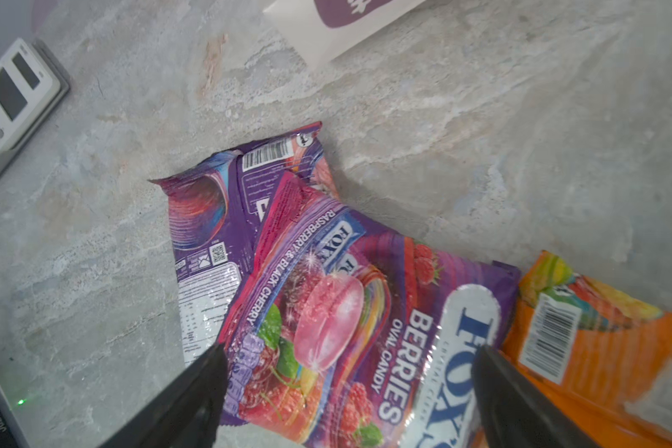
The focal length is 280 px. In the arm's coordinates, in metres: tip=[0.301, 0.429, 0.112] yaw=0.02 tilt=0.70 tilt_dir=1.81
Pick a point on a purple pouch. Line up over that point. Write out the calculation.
Purple pouch: pixel (204, 226)
Going straight down, the gripper lands at: (376, 325)
Offset right in the picture ≈ -0.116 m
Offset up in the picture ≈ 0.052 m
Picture right, in the arm's axes = (cos(yaw), sin(yaw)) = (cos(0.02), sin(0.02)) = (1.000, 0.020)
Picture up, in the arm's axes = (-sin(yaw), cos(yaw)) = (-0.020, 1.000)
Move = offset right × picture right + offset up × picture up = -0.116 × (1.000, 0.020) + 0.052 × (-0.020, 1.000) = (-0.117, 0.050) m
New position = tip + move = (0.301, 0.429) + (-0.117, 0.050) = (0.184, 0.479) m
Distance to move = √((-0.117)² + 0.050²) = 0.127 m
Lined up before the move (within 0.02 m)? 0.127 ≥ 0.02, so no
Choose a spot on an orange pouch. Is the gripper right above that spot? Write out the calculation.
Orange pouch: pixel (646, 362)
Going straight down, the gripper lands at: (376, 325)
Offset right in the picture ≈ 0.126 m
Offset up in the picture ≈ -0.012 m
Picture right, in the arm's axes = (cos(yaw), sin(yaw)) = (cos(0.02), sin(0.02)) = (1.000, 0.020)
Picture up, in the arm's axes = (-sin(yaw), cos(yaw)) = (-0.020, 1.000)
Move = offset right × picture right + offset up × picture up = 0.126 × (1.000, 0.020) + (-0.012) × (-0.020, 1.000) = (0.126, -0.009) m
New position = tip + move = (0.301, 0.429) + (0.126, -0.009) = (0.427, 0.420) m
Distance to move = √(0.126² + (-0.009)²) = 0.126 m
Lined up (within 0.02 m)? 0.126 ≥ 0.02, so no
